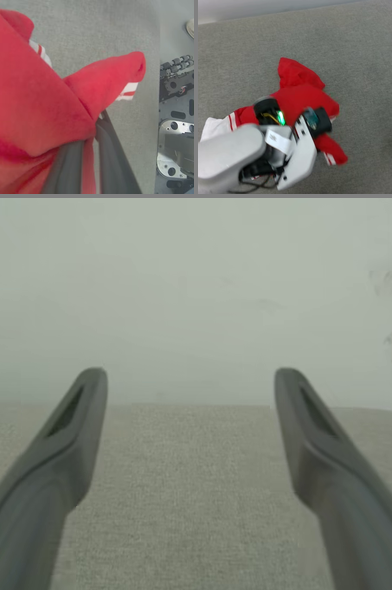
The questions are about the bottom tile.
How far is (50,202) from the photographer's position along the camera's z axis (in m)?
0.521

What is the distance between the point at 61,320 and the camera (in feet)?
1.946

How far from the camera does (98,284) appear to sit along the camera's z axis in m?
0.571

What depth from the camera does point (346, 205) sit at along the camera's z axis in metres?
0.533

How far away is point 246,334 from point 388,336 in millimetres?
210

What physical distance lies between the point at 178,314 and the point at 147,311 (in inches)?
1.76

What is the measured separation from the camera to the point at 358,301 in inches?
23.29

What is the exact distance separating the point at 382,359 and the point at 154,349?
343 millimetres

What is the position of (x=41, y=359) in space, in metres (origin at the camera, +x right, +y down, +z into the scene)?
(-0.232, -0.051, 0.620)

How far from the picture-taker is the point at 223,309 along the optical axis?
1.942 ft

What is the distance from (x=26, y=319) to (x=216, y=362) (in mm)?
284

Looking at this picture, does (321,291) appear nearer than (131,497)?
No

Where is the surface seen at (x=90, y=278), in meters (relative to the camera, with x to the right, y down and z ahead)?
(-0.146, -0.160, 0.567)

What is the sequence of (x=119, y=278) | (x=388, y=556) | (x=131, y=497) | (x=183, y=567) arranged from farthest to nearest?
1. (x=119, y=278)
2. (x=131, y=497)
3. (x=183, y=567)
4. (x=388, y=556)

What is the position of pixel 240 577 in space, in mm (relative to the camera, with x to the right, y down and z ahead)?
(27, 111, 265)

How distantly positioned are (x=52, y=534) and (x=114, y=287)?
21.02 inches

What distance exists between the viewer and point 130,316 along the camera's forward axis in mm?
593

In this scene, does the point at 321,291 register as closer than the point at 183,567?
No

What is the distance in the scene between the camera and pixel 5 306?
0.581m

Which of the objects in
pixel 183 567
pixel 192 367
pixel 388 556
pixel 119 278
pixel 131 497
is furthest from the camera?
pixel 192 367

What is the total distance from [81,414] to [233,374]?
0.557m

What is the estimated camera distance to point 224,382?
25.45 inches

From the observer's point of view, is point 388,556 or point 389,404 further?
point 389,404
